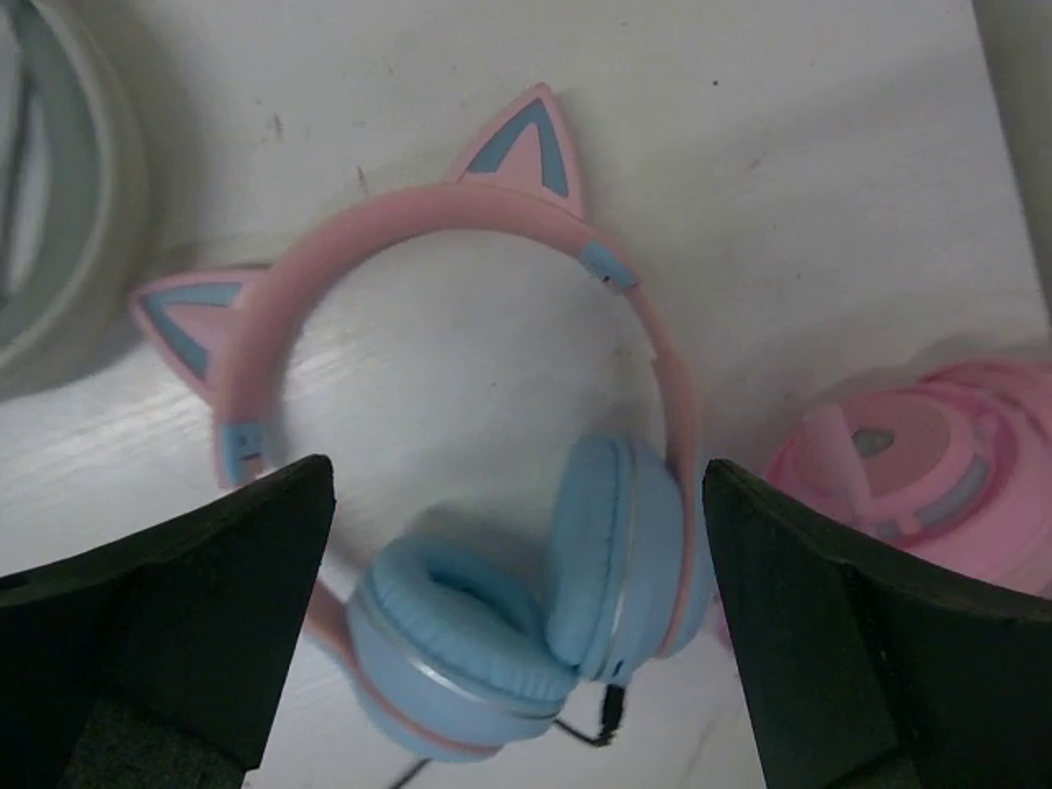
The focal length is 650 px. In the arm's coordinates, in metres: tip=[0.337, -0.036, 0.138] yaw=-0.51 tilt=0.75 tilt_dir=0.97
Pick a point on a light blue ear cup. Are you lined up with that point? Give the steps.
Light blue ear cup: pixel (447, 632)
Where the gripper would land if lowered vertically: (501, 400)
Gap right in the picture ≈ -0.019 m
Gap up in the picture ≈ -0.068 m
Picture right, in the arm's axes = (cos(yaw), sin(yaw)) = (cos(-0.51), sin(-0.51)) = (0.873, -0.488)
Picture up, in the arm's axes = (-sin(yaw), cos(yaw)) = (0.488, 0.873)
Move = gap right · picture right + gap up · picture up = -0.019 · (0.873, -0.488) + (-0.068) · (0.488, 0.873) = (-0.050, -0.050) m
New position = tip + move = (0.337, -0.036) + (-0.050, -0.050) = (0.287, -0.086) m
Length of the move = √((-0.050)² + (-0.050)²) = 0.071 m
Lined up (within 0.02 m)? 0.071 ≥ 0.02, so no
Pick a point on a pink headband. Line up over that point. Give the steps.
Pink headband: pixel (224, 327)
Where the gripper would land if lowered vertically: (501, 400)
Gap right in the picture ≈ -0.102 m
Gap up in the picture ≈ 0.030 m
Picture right, in the arm's axes = (cos(yaw), sin(yaw)) = (cos(-0.51), sin(-0.51)) = (0.873, -0.488)
Picture up, in the arm's axes = (-sin(yaw), cos(yaw)) = (0.488, 0.873)
Move = gap right · picture right + gap up · picture up = -0.102 · (0.873, -0.488) + 0.030 · (0.488, 0.873) = (-0.074, 0.076) m
New position = tip + move = (0.337, -0.036) + (-0.074, 0.076) = (0.263, 0.040) m
Length of the move = √((-0.074)² + 0.076²) = 0.106 m
Lined up before moving (within 0.02 m)? 0.106 ≥ 0.02, so no
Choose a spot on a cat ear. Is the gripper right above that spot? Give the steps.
Cat ear: pixel (523, 152)
Where the gripper would land if lowered vertically: (501, 400)
Gap right in the picture ≈ 0.007 m
Gap up in the picture ≈ 0.093 m
Picture right, in the arm's axes = (cos(yaw), sin(yaw)) = (cos(-0.51), sin(-0.51)) = (0.873, -0.488)
Picture up, in the arm's axes = (-sin(yaw), cos(yaw)) = (0.488, 0.873)
Move = gap right · picture right + gap up · picture up = 0.007 · (0.873, -0.488) + 0.093 · (0.488, 0.873) = (0.051, 0.078) m
New position = tip + move = (0.337, -0.036) + (0.051, 0.078) = (0.388, 0.042) m
Length of the move = √(0.051² + 0.078²) = 0.093 m
Lined up (within 0.02 m)? 0.093 ≥ 0.02, so no
